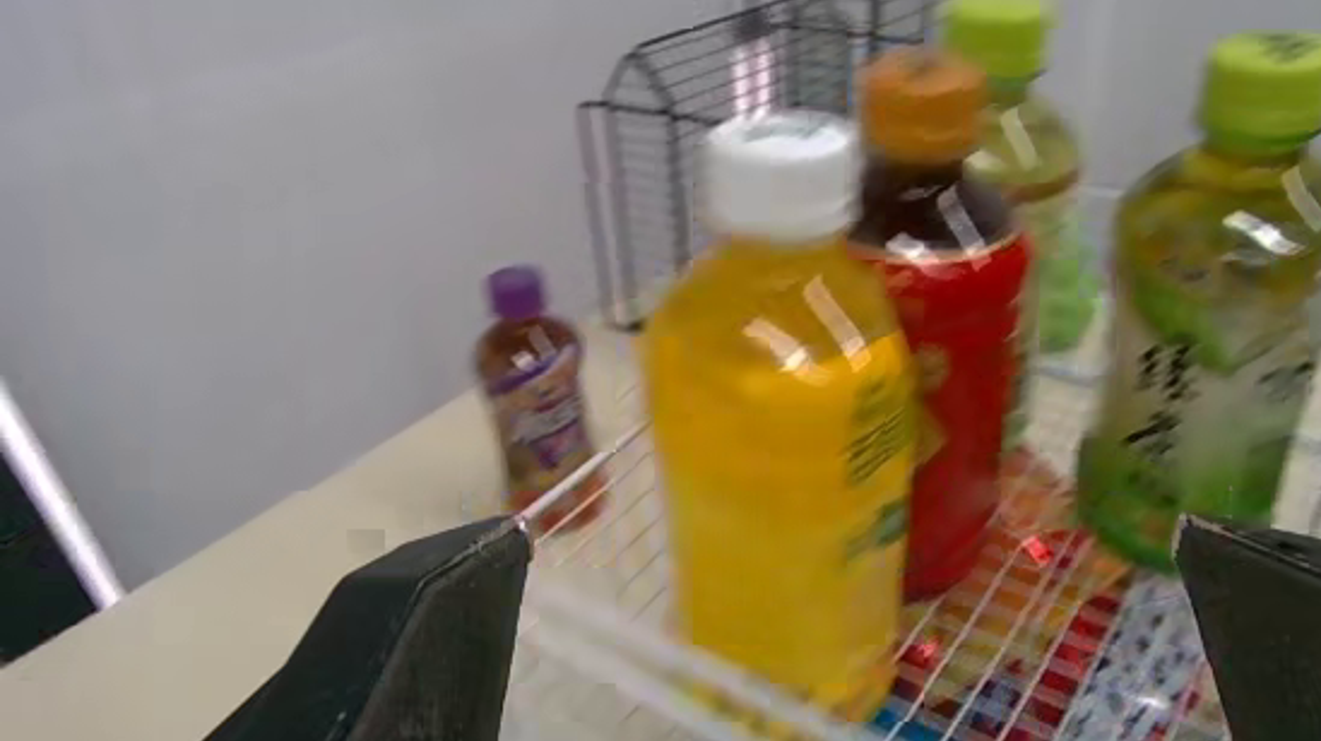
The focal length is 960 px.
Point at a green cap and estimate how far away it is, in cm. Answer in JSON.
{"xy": [1269, 85], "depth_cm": 21.5}
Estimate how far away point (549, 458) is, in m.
0.53
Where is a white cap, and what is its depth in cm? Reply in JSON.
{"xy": [783, 169], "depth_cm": 17.7}
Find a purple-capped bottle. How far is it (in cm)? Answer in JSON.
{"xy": [532, 350], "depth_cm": 50.5}
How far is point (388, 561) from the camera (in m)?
0.08
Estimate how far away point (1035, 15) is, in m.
0.27
